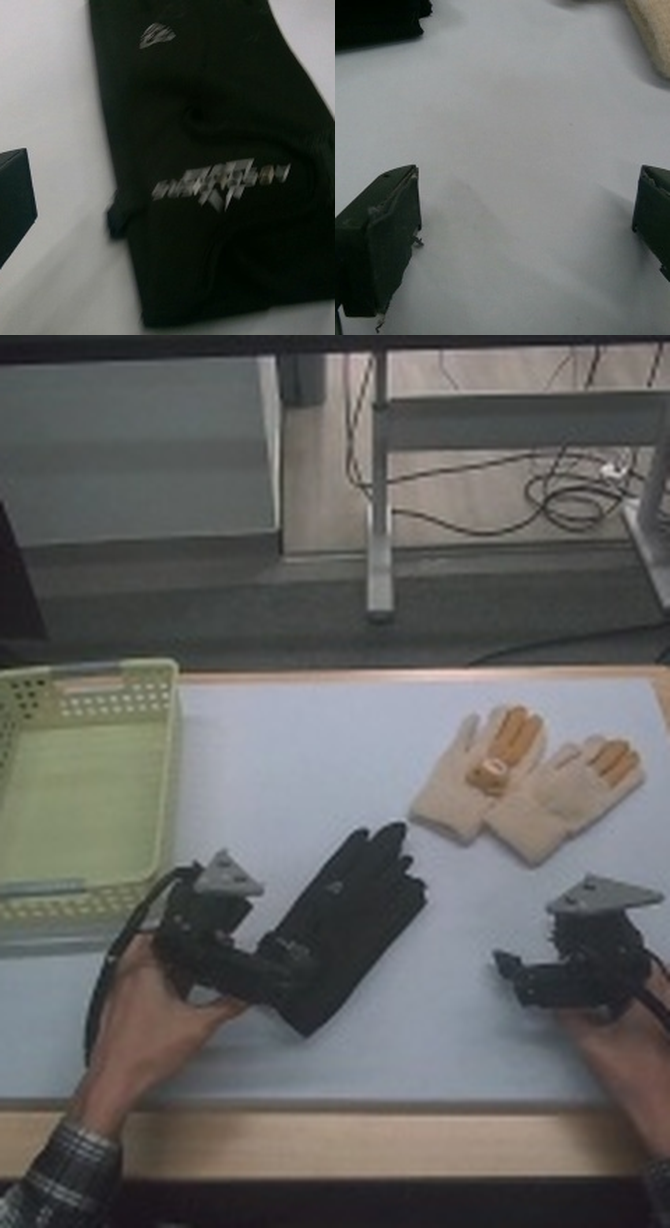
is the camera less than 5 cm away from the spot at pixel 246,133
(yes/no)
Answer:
No.
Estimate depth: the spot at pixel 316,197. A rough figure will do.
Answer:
10 cm.
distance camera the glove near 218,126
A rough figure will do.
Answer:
11 cm.
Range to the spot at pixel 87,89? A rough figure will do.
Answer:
16 cm.
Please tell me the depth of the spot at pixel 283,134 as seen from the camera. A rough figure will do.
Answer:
12 cm.
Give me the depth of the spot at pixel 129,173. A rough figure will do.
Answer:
12 cm.
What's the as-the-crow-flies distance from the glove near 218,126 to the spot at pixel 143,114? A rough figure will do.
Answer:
4 cm.
